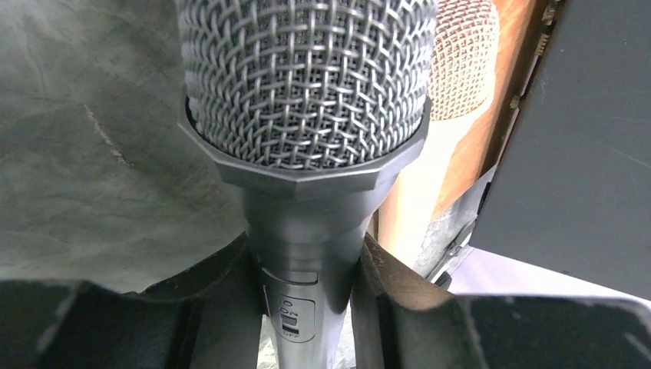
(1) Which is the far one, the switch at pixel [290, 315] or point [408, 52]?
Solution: switch at pixel [290, 315]
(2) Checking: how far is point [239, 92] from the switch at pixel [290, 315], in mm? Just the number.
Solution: 82
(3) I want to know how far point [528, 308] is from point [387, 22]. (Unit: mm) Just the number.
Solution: 48
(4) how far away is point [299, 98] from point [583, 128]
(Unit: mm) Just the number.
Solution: 228
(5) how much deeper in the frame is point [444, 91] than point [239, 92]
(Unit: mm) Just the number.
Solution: 49
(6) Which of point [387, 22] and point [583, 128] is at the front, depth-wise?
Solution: point [387, 22]
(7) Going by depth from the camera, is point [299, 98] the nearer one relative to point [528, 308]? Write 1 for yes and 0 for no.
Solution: 0
